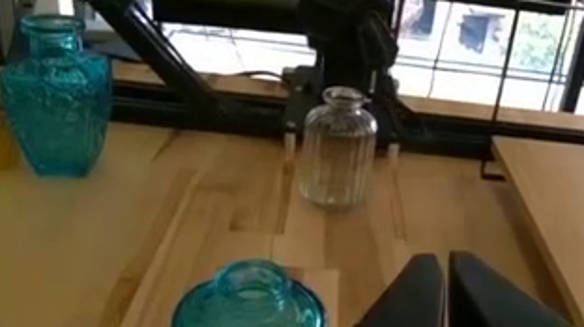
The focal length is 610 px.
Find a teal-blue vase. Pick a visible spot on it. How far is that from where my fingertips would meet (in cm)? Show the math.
Where the fingertips would meet: at (443, 278), depth ≈ 10.9 cm
Teal-blue vase: at (57, 83), depth ≈ 47.1 cm
Ahead = object depth - fingertip depth = 47.1 - 10.9 = 36.2 cm
Right of the fingertips ≈ -26.7 cm
Down from the fingertips ≈ -9.0 cm
Straight-line distance = √(ahead² + right² + down²) = √(36.2² + (-26.7)² + (-9.0)²) = 45.9 cm
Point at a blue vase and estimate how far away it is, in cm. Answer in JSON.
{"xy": [248, 322], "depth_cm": 26.6}
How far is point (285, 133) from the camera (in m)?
0.620
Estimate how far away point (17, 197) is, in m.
0.476
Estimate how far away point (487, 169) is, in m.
0.647
